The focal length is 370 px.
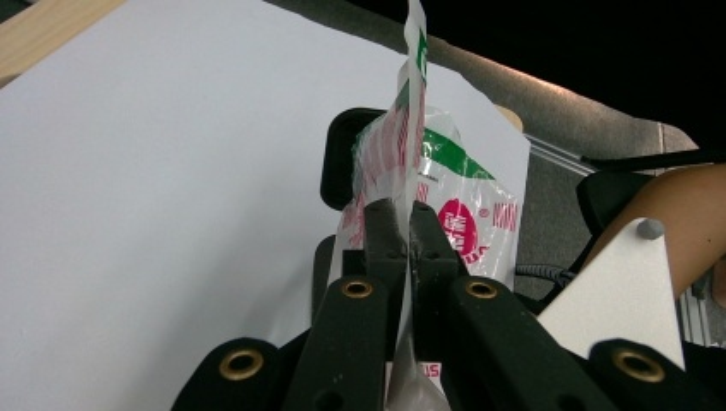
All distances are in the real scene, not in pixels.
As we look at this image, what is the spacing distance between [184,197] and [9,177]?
0.139 m

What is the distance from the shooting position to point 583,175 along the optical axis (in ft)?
4.230

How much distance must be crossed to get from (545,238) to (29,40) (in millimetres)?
1207

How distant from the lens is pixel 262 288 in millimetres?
296

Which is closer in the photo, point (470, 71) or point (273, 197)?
point (273, 197)

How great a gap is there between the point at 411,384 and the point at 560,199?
130.7 centimetres

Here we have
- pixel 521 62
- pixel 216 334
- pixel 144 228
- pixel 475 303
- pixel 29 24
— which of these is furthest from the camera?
pixel 521 62

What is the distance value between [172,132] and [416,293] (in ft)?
1.142

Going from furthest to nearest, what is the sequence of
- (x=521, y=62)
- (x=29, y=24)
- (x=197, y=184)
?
(x=521, y=62) → (x=29, y=24) → (x=197, y=184)

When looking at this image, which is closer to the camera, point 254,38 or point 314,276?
point 314,276

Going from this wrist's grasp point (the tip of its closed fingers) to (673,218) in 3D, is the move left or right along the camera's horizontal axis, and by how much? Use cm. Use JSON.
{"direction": "right", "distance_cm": 24.5}

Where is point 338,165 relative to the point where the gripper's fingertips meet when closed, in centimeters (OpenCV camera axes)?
(-2.4, -3.0, 9.5)

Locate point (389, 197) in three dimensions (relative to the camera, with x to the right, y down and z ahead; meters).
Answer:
(0.008, -0.002, 0.110)

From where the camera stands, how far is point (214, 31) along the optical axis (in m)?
0.434

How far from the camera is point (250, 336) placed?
10.88 inches

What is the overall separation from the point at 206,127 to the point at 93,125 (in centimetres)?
10.0

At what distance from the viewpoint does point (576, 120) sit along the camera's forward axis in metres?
1.424

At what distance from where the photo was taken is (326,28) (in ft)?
1.545

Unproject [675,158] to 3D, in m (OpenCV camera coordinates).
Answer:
(0.956, -0.145, 1.129)

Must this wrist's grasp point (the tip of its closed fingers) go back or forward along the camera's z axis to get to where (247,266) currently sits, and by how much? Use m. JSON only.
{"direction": "forward", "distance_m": 0.189}

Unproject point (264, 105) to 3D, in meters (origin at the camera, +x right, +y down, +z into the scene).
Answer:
(-0.104, -0.106, 0.391)

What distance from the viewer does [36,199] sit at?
0.987 ft

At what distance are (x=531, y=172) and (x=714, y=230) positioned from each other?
1.013 metres

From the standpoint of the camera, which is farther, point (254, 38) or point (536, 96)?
point (536, 96)

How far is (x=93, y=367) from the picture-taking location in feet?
0.819

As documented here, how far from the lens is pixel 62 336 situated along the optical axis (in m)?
0.256

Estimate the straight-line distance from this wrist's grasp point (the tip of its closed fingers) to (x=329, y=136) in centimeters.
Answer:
9.7
